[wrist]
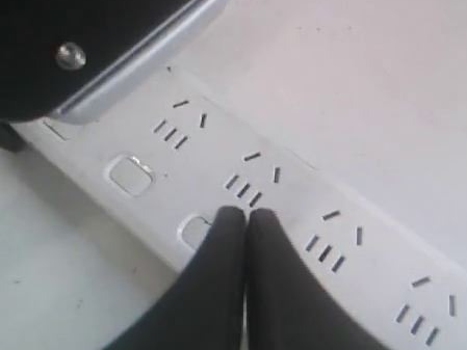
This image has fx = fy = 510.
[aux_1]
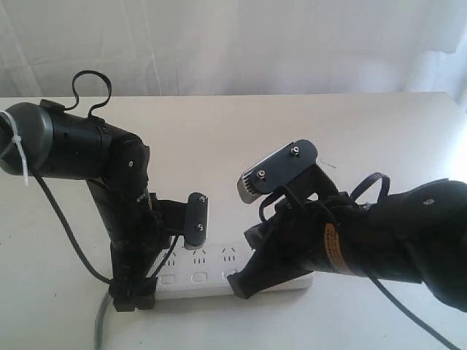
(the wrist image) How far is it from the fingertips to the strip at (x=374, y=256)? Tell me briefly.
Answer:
About 102 millimeters.
